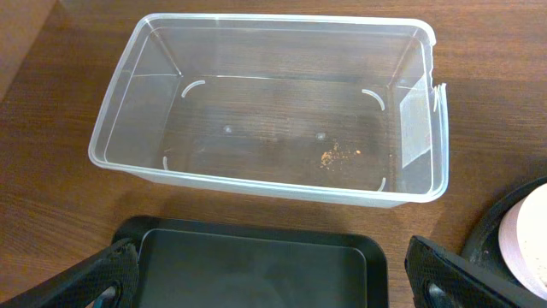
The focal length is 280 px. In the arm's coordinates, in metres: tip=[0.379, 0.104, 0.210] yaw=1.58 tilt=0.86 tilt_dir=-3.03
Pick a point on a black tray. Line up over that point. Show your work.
Black tray: at (214, 264)
Spot straight below the gripper: (295, 266)
Gap right in the picture ≈ -0.088 m
Gap up in the picture ≈ 0.000 m
Picture right, in the arm's axes = (cos(yaw), sin(yaw)) = (cos(1.58), sin(1.58)) = (-0.009, 1.000)
Picture up, in the arm's axes = (-sin(yaw), cos(yaw)) = (-1.000, -0.009)
Move = gap right × picture right + gap up × picture up = -0.088 × (-0.009, 1.000) + 0.000 × (-1.000, -0.009) = (0.001, -0.088) m
New position = tip + move = (0.379, 0.104) + (0.001, -0.088) = (0.380, 0.016) m
Distance to move = √(0.001² + (-0.088)²) = 0.088 m
Already lined up (within 0.02 m)? 0.088 ≥ 0.02, so no
